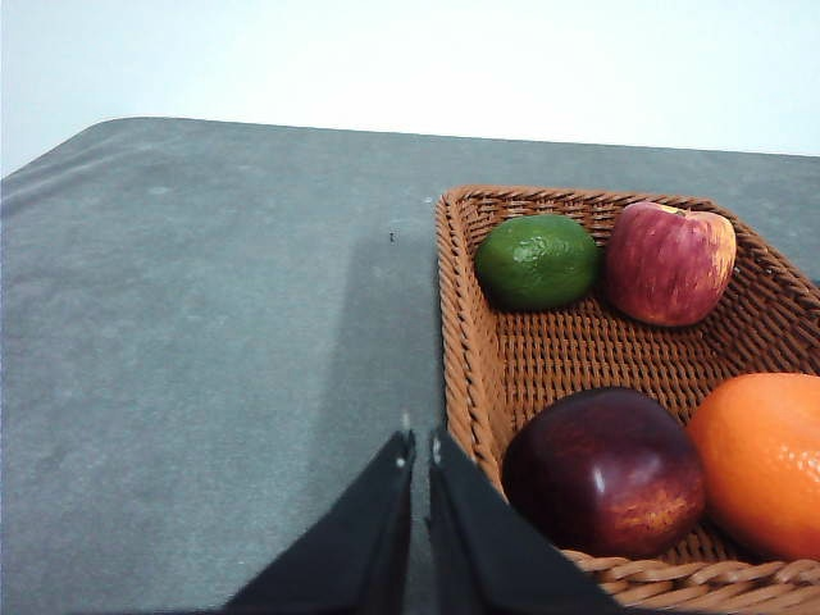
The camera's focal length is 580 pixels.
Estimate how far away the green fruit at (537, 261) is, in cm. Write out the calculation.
Real span ~ 5.6 cm
Edge pixels: (537, 215), (537, 309)
Span in pixels = 309 - 215 = 94 px
Depth = focal length * real span / span in pixels = 580 * 5.6 / 94 = 34.6 cm
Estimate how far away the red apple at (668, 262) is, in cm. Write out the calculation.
Real span ~ 6.7 cm
Edge pixels: (658, 325), (678, 208)
Span in pixels = sqrt((678 - 658)**2 + (325 - 208)**2) = 119 px
Depth = focal length * real span / span in pixels = 580 * 6.7 / 119 = 32.7 cm
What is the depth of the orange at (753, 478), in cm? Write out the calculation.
Real span ~ 6.6 cm
Edge pixels: (753, 374), (753, 549)
Span in pixels = 549 - 374 = 175 px
Depth = focal length * real span / span in pixels = 580 * 6.6 / 175 = 21.9 cm
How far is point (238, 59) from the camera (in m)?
0.670
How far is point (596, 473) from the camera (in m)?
0.191
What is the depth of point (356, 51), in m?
0.667
